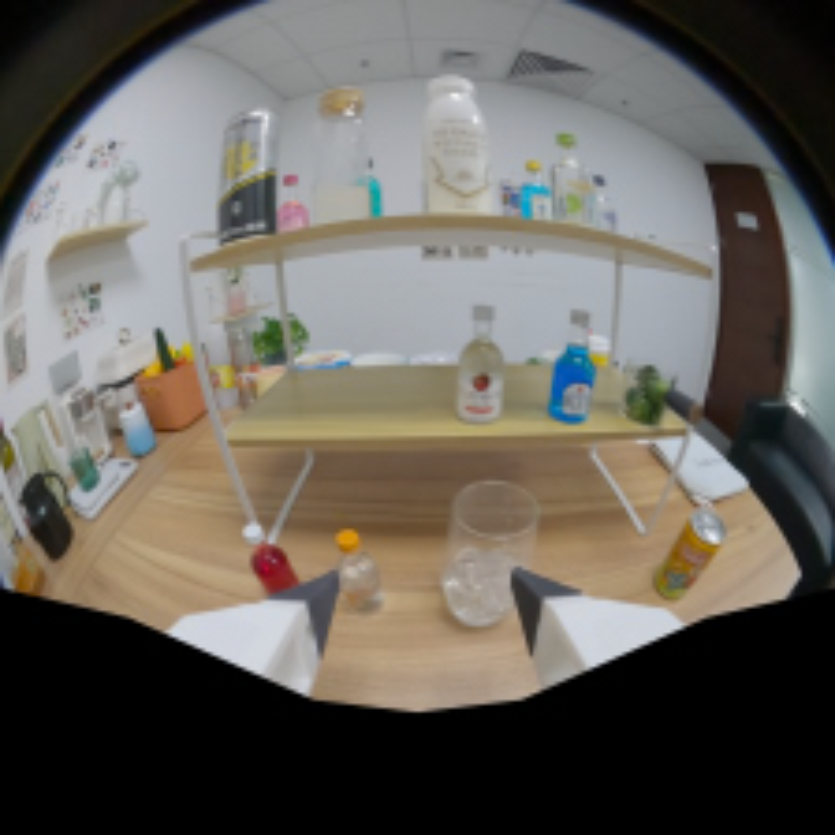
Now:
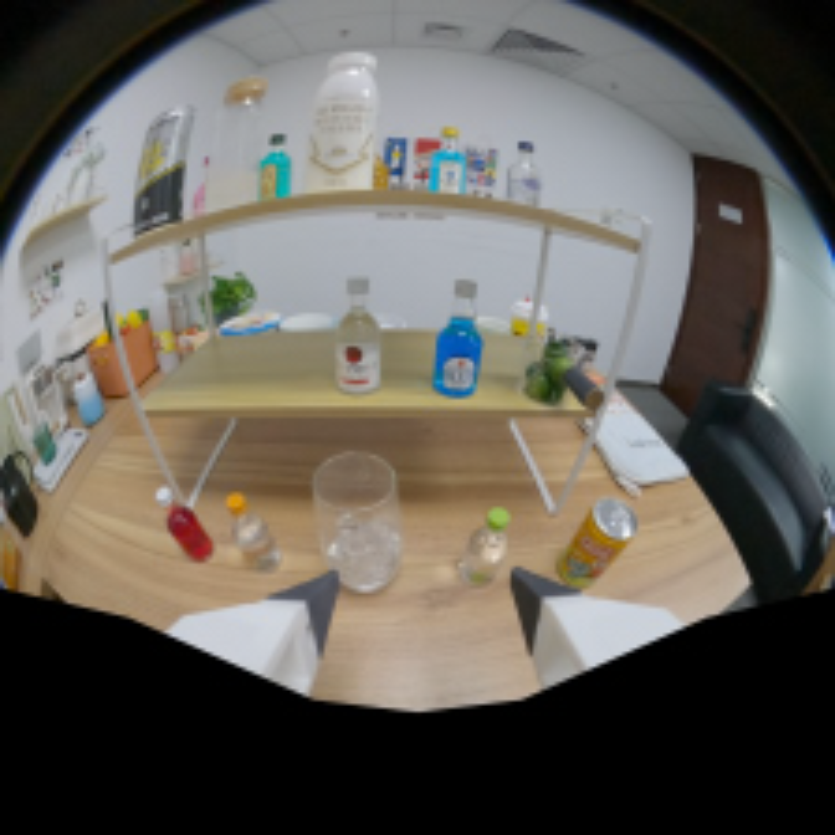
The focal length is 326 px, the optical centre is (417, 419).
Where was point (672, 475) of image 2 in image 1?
[735, 489]
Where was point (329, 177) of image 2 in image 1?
[459, 200]
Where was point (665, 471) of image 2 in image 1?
[729, 486]
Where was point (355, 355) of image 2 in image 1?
[482, 384]
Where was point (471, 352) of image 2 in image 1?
[588, 378]
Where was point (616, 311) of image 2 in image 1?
[658, 338]
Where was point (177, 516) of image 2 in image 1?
[265, 555]
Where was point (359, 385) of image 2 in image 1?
[483, 414]
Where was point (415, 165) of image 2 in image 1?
hidden
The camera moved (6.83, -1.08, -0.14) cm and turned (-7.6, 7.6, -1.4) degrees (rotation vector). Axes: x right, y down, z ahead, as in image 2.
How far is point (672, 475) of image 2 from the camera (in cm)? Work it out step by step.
Match in image 1: (735, 489)
Lens distortion: too large to triangulate
Depth ≈ 41.3 cm
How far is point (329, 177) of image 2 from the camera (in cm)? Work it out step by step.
Match in image 1: (459, 200)
Lens distortion: too large to triangulate
Depth ≈ 17.3 cm
